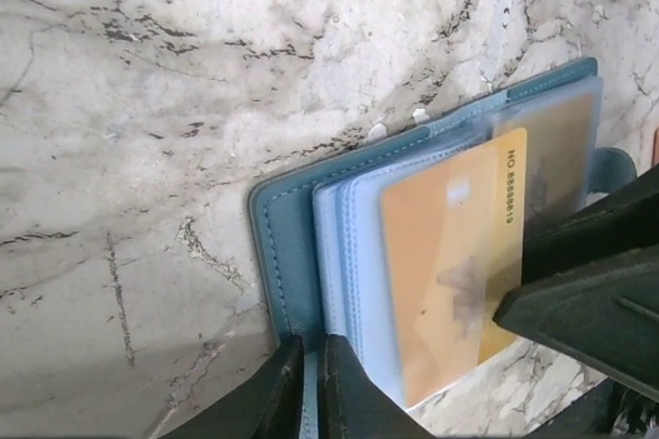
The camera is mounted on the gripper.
To center on the gold-tan card at 452,214, the arm must translate right.
The forward offset of the gold-tan card at 452,214 from the gripper's fingertips along the approach axis is 3.5 centimetres.
